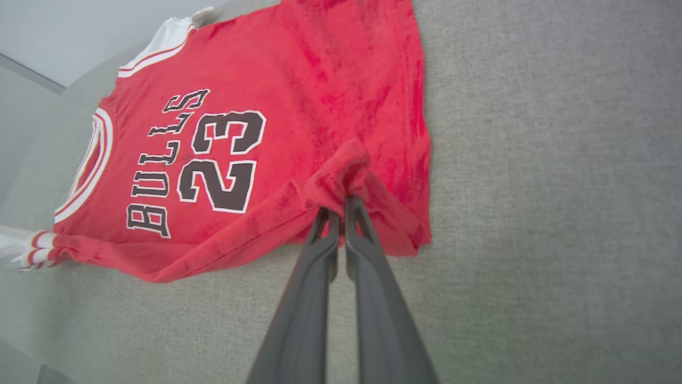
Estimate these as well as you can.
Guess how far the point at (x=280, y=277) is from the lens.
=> about 179 mm
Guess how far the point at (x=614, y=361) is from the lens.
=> about 111 mm
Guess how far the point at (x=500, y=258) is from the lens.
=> about 138 mm
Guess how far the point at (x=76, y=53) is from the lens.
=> about 676 mm
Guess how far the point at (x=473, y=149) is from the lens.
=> about 158 mm
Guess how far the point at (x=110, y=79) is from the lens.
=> about 416 mm
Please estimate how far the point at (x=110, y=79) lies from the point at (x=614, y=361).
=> about 650 mm
